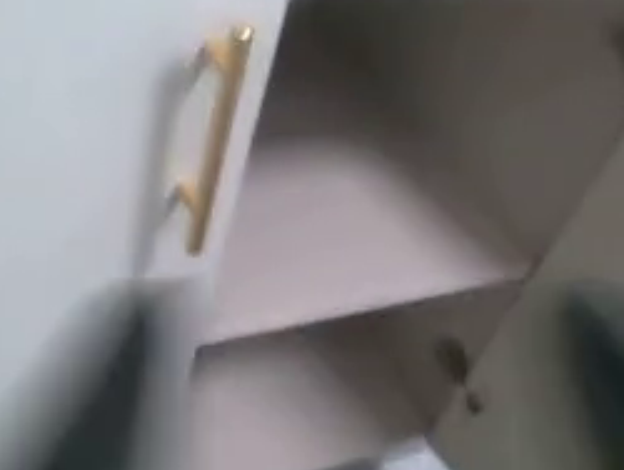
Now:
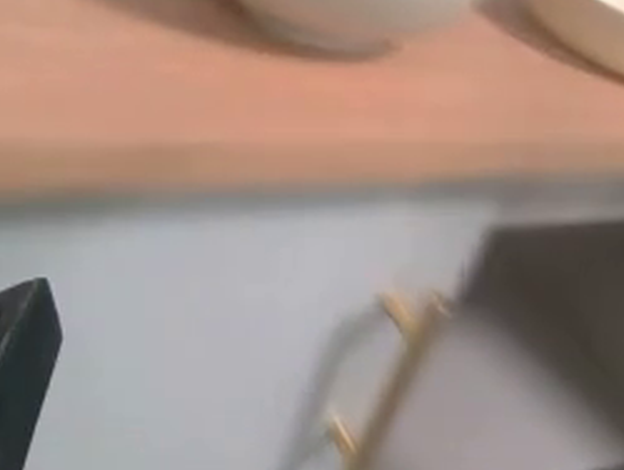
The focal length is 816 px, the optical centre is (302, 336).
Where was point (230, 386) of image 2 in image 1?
[62, 122]
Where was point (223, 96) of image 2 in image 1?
out of view
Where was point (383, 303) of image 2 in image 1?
[195, 45]
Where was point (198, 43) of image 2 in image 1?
out of view
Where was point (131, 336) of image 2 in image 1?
out of view
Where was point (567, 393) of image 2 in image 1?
[450, 222]
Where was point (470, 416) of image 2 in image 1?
[354, 240]
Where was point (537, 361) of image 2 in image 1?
[423, 195]
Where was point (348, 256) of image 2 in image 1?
out of view
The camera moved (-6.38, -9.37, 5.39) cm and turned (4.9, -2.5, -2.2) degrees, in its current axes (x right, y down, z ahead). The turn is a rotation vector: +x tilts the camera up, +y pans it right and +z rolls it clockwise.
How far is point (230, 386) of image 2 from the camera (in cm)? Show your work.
Match in image 1: (62, 122)
Lens distortion: small
With the camera's turn undone = (62, 122) rotated by (-4.9, 2.5, 2.2) degrees = (111, 189)
Disparity in y = 189 - 386 = -197 px
Pixels from centre = 189 - 336 = -147 px
Depth = (focal length · move down - pixels from centre · move ahead) / disparity = (816 · (-9.37) - (-147) · 5.39) / (-197) = (-7645.92 - (-792.33)) / (-197) = -6853.59 / (-197) = 34.8 cm
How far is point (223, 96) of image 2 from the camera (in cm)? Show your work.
Match in image 1: out of view, so can't triangulate
Estimated depth ≈ 25.2 cm
